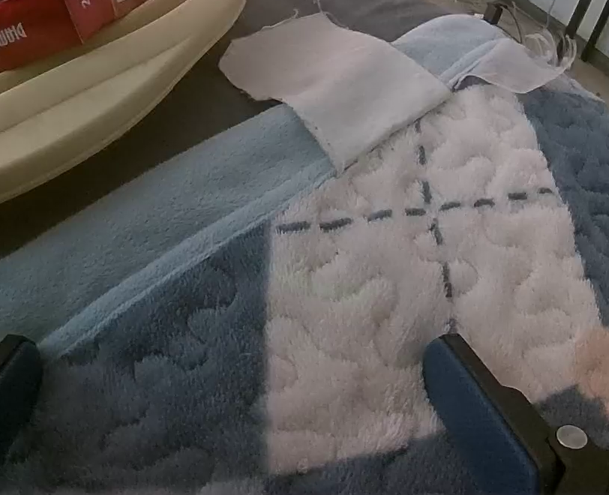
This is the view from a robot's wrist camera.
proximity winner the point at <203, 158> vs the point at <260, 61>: the point at <203, 158>
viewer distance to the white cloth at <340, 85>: 6 inches
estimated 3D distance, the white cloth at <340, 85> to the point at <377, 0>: 4 inches
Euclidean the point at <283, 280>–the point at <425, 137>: 3 inches
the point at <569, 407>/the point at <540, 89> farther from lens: the point at <540, 89>
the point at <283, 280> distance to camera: 5 inches
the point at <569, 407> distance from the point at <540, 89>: 6 inches
